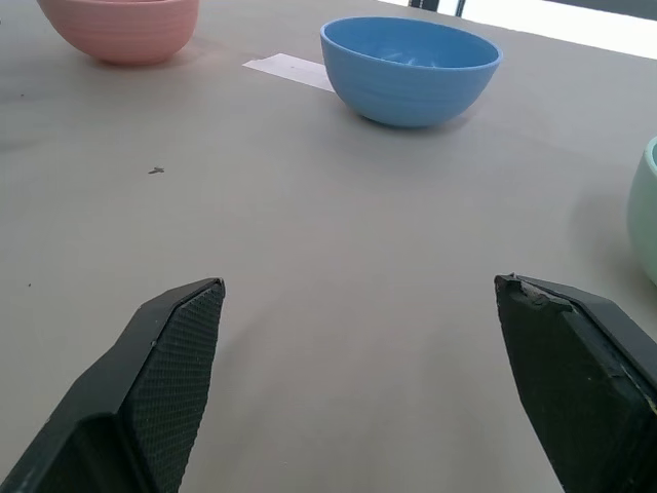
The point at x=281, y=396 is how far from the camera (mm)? 133 mm
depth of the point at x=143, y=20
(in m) 0.304 m
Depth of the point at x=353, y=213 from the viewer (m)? 0.220 m
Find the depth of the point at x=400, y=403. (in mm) 134 mm
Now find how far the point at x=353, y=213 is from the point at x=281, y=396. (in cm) 11.4 cm
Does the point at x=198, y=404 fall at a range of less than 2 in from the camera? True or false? false
